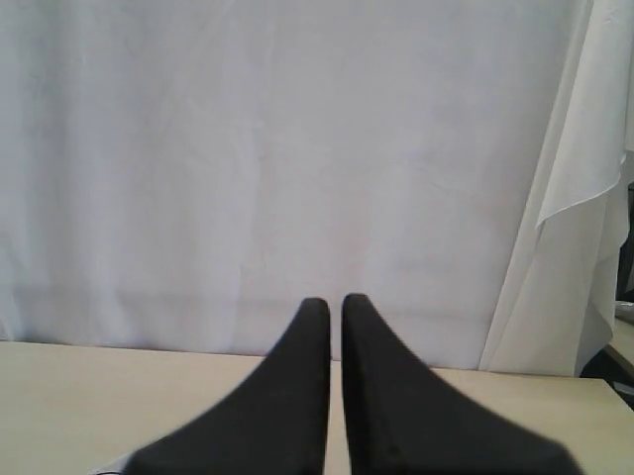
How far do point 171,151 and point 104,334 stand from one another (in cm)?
38.6

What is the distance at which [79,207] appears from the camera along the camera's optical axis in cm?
86.4

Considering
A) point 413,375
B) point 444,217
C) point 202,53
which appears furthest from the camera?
point 444,217

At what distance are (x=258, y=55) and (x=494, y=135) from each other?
41.1cm

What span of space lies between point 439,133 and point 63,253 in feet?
2.288

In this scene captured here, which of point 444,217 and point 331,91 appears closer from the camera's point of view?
point 331,91

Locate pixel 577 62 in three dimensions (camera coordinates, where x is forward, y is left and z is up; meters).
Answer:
(0.767, -0.405, 0.241)

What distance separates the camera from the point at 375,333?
0.094m

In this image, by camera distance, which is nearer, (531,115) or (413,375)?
(413,375)

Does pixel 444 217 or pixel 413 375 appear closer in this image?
pixel 413 375

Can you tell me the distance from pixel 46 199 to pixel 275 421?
0.924m

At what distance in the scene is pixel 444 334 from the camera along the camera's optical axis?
3.056ft

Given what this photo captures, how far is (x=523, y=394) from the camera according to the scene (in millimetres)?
885

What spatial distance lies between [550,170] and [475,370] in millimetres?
402

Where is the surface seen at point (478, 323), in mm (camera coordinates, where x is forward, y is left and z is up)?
(923, -306, -198)

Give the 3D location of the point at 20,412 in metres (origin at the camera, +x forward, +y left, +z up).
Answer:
(0.746, 0.448, -0.295)

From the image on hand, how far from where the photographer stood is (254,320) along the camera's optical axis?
3.044ft

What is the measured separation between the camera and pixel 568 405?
2.826 feet

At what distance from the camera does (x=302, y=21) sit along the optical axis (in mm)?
766

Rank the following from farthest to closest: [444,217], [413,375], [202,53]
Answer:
[444,217] → [202,53] → [413,375]

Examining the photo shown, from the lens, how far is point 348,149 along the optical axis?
32.57 inches

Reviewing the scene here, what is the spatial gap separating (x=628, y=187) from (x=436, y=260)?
34.7 cm

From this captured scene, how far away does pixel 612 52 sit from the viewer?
2.354ft
